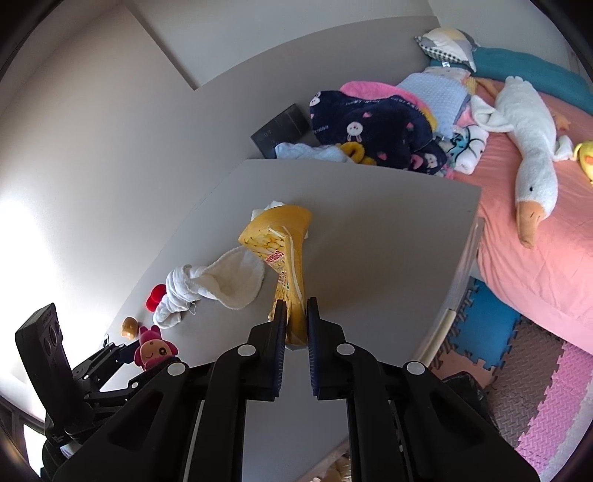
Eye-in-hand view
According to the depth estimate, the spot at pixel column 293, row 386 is 16 cm from the camera.
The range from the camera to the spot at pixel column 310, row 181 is 32 cm.
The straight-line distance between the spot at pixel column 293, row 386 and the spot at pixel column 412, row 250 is 15 cm.
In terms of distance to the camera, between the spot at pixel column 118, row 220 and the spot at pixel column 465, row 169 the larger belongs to the spot at pixel column 465, row 169.
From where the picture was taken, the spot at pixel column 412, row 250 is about 18 cm away.
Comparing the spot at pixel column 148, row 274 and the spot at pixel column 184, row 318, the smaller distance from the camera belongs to the spot at pixel column 184, row 318.
